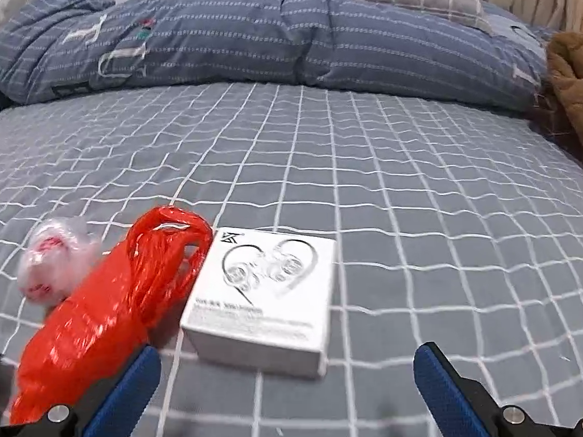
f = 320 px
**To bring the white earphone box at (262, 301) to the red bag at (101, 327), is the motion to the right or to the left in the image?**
left

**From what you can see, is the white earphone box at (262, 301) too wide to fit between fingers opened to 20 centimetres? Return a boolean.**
False

